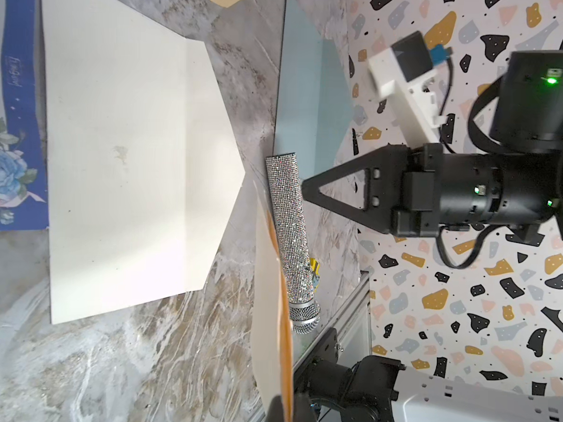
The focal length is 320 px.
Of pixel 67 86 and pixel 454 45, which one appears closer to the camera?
pixel 67 86

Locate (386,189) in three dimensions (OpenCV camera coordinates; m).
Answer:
(0.084, -0.015, 0.251)

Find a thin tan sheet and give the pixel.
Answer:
(270, 329)

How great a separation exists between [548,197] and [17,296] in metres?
0.378

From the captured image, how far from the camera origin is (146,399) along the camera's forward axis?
27.1cm

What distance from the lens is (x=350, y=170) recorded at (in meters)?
0.259

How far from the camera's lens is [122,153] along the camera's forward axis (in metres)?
0.253

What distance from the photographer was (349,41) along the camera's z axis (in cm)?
65.6

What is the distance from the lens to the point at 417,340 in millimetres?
720

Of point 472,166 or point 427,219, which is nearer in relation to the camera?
point 427,219

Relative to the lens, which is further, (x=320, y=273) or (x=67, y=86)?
(x=320, y=273)

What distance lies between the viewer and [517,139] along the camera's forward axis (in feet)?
0.768

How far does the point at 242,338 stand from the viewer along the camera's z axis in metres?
0.374

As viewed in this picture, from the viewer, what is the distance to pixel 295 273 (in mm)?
412

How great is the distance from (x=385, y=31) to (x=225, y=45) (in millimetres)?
407

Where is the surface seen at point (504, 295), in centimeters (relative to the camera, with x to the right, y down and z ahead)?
(44.9, 16.1, 61.2)

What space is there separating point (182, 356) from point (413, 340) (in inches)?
24.06

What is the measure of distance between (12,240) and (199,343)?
0.182 m
